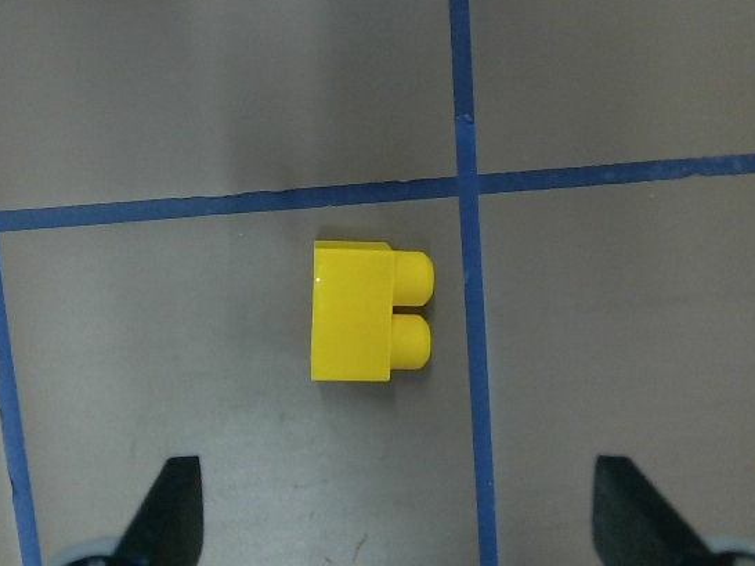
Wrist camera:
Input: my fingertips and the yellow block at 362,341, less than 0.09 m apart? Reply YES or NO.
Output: NO.
